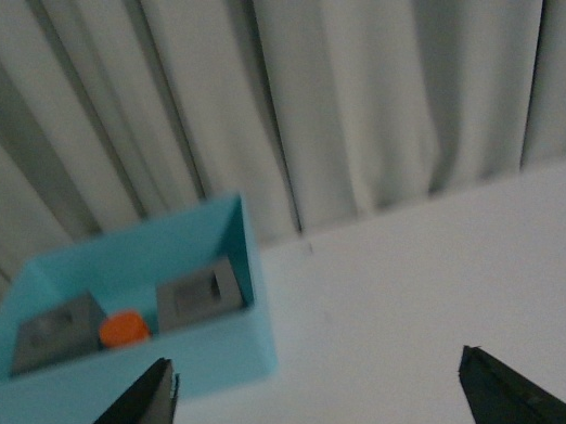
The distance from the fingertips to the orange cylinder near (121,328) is 38.7 cm.
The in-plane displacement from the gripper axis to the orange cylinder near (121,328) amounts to 15.8 cm to the left and 21.3 cm down.
